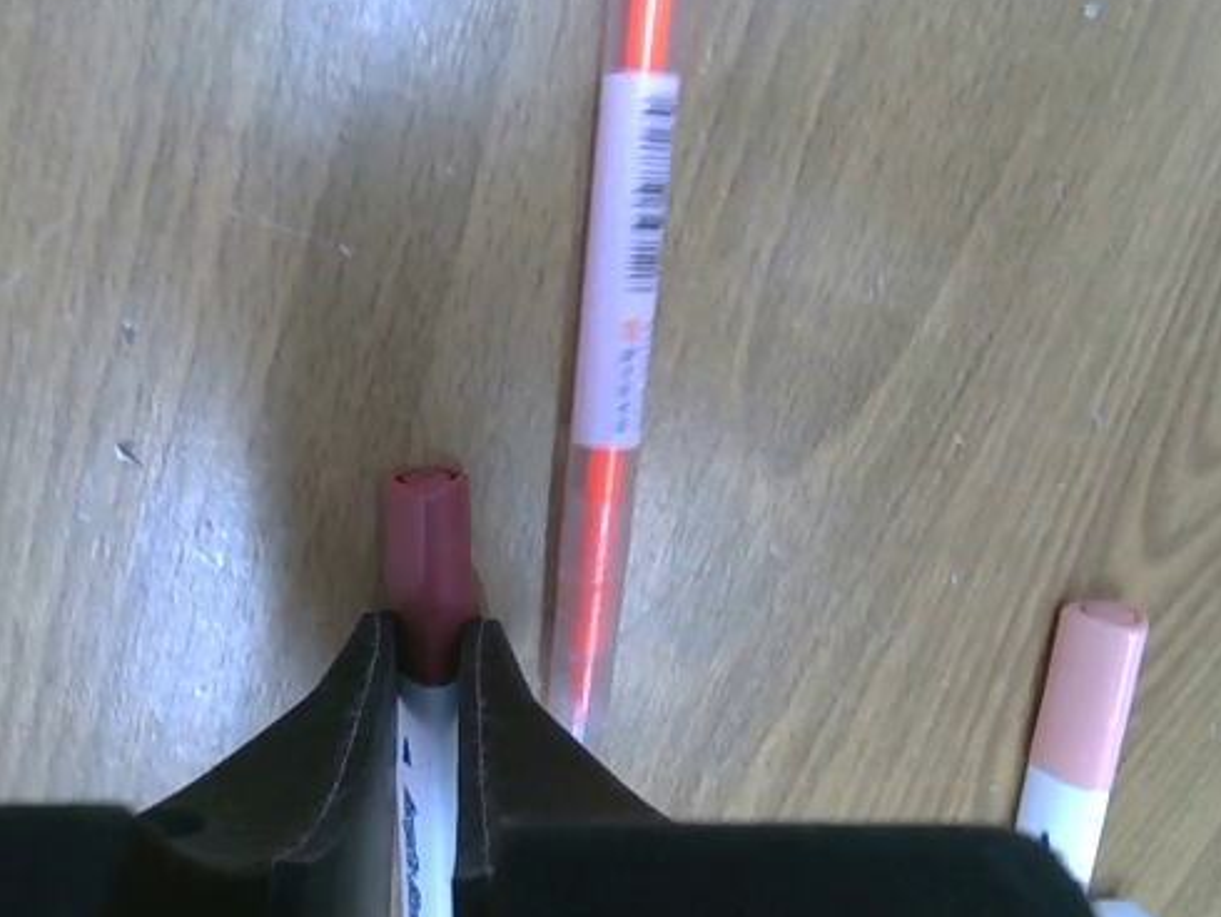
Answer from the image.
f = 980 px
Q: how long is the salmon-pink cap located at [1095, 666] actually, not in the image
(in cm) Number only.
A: 3.2
